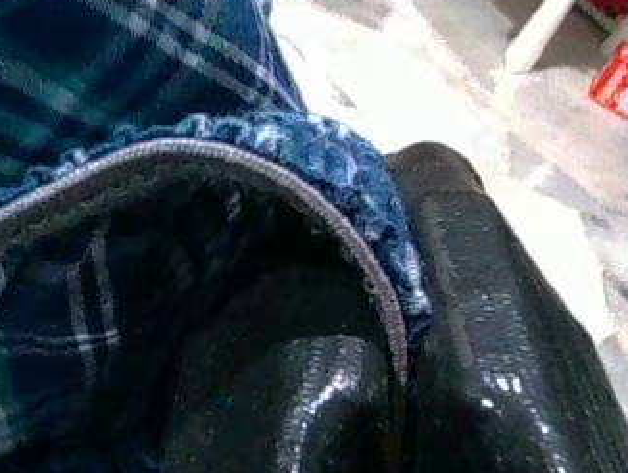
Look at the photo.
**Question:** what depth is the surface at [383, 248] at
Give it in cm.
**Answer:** Roughly 6.2 cm from the viewpoint.

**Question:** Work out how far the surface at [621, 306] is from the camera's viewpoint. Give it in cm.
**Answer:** 127.9 cm from the camera.

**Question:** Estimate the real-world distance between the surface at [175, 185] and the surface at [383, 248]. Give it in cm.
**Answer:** I get 2.3 cm.

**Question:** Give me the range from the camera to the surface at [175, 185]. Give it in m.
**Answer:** Depth: 0.075 m.

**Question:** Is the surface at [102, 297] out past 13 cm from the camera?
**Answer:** No

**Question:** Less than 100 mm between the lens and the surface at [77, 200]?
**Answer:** Yes

